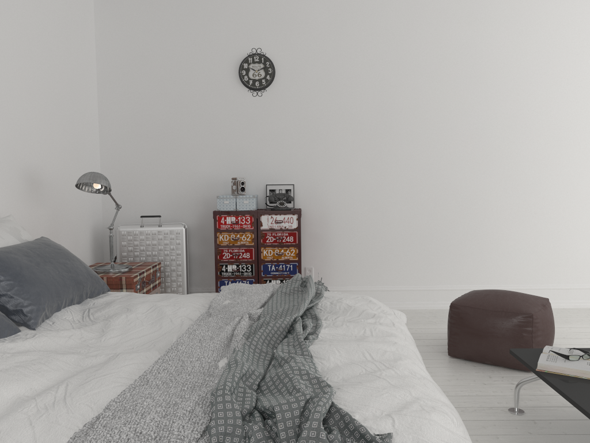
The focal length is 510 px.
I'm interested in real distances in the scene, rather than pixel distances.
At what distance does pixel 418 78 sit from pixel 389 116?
42cm

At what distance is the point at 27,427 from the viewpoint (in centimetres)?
132

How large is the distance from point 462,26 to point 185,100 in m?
2.55

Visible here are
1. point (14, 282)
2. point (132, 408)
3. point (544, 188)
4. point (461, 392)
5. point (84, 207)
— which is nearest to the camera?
point (132, 408)

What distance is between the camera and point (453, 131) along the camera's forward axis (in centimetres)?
457

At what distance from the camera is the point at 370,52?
14.9ft

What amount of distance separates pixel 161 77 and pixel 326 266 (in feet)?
7.43

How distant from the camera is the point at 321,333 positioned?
216cm

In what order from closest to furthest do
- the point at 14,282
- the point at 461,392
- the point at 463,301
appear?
the point at 14,282 → the point at 461,392 → the point at 463,301

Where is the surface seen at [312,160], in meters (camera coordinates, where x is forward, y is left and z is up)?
(4.61, -0.16, 0.55)

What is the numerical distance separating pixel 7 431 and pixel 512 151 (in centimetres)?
438

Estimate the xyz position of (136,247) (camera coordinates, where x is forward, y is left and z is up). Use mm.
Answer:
(4375, 1359, -220)

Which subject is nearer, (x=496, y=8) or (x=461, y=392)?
(x=461, y=392)

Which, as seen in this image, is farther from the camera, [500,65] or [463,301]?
[500,65]

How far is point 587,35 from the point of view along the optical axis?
4488 millimetres

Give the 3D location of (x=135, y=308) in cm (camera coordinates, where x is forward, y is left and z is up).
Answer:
(244, 76, -41)

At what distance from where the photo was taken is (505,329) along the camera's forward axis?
3.10 m

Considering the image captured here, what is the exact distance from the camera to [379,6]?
4.50 m

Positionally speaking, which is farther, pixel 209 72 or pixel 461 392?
pixel 209 72

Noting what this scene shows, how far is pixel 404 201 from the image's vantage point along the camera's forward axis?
15.2 feet

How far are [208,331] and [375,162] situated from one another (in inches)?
116

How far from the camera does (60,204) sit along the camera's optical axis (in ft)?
12.7

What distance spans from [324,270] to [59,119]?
2527 millimetres
